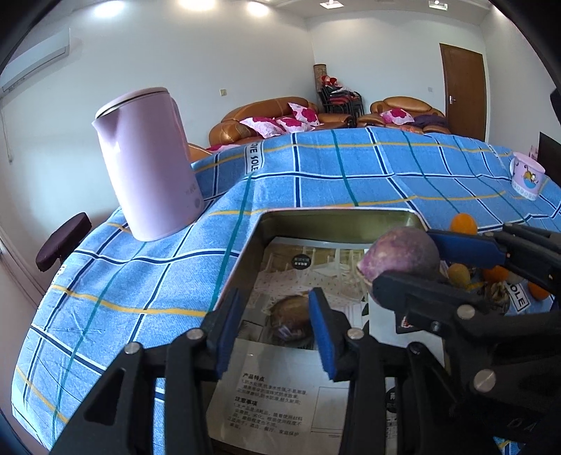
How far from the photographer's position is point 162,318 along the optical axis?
17.1 cm

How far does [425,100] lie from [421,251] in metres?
4.33

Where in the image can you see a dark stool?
(63, 242)

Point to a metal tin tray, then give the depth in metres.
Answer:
[337,219], 0.194 metres

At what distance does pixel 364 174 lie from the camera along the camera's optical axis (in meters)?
0.32

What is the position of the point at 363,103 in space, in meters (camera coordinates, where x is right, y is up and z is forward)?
(1.721, 2.624, 3.263)

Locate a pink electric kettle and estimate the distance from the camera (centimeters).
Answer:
(147, 165), 23.5 centimeters

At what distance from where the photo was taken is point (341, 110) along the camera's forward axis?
318.2 centimetres

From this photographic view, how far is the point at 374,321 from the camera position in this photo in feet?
0.46

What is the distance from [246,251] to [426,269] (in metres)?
0.12

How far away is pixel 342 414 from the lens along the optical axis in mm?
94

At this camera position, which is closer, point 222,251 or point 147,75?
point 222,251

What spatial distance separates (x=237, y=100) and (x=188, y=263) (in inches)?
112.16

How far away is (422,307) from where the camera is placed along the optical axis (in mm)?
65

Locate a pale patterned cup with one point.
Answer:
(526, 179)

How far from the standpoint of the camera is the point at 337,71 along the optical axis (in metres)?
3.14

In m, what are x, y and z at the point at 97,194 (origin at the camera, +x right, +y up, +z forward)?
(-1.583, 0.400, 1.402)

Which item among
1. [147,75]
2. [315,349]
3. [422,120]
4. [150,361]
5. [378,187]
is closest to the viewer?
[150,361]

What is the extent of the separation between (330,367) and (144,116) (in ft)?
1.00

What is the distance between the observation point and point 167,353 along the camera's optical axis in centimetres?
6.4

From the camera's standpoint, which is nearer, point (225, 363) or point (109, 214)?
point (225, 363)
